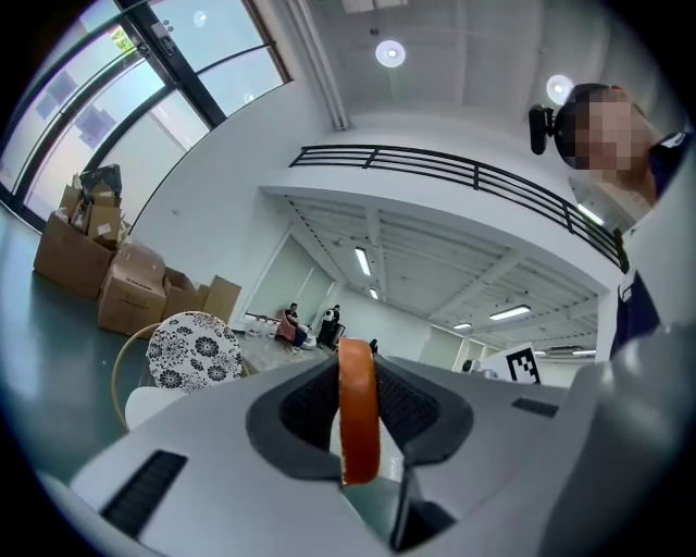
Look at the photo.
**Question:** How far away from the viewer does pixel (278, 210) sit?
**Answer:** Estimated at 2.95 metres.

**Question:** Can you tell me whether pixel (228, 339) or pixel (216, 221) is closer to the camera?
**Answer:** Pixel (228, 339) is in front.

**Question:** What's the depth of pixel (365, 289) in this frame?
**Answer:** 6.10 metres from the camera.

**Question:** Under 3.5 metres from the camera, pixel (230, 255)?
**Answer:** yes

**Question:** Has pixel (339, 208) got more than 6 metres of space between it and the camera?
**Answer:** no

